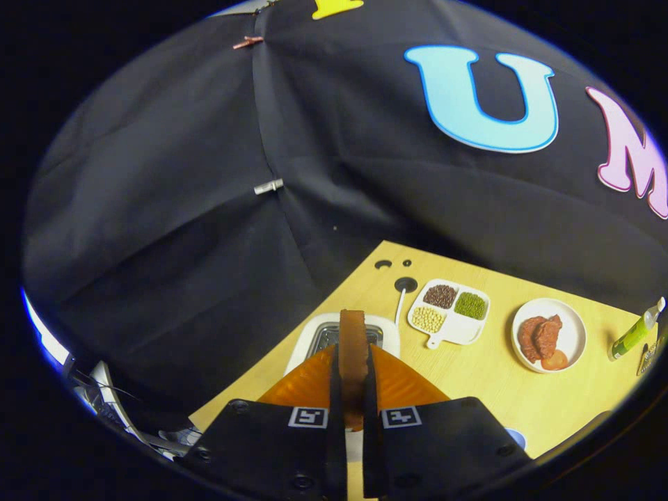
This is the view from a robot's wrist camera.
Is the distance from the camera to the wooden table at column 497, row 389 smaller than the distance from the camera to the surface at column 170, row 195?
A. Yes
B. No
Answer:
A
From the viewpoint of this shot, is the white toaster at column 385, row 329 under 13 in away?
A. Yes
B. No
Answer:
A
What's the camera's distance to the surface at column 421, row 250?
A. 26.0 in
B. 40.4 in
Answer:
A
